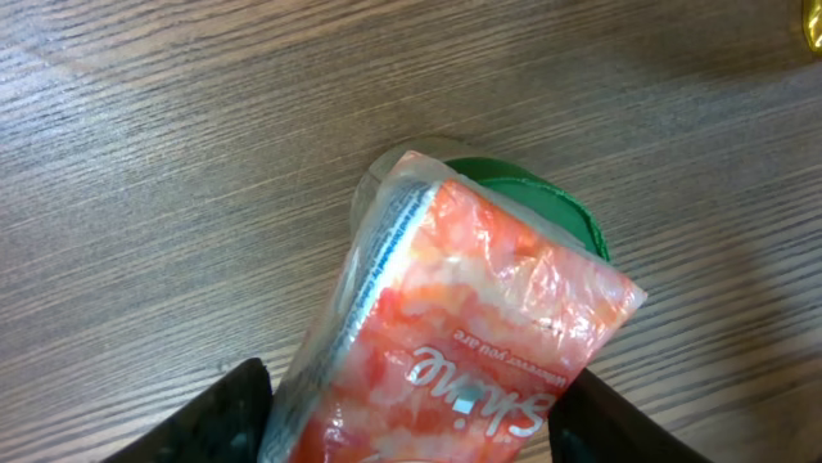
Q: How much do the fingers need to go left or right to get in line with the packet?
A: Right: 11 millimeters
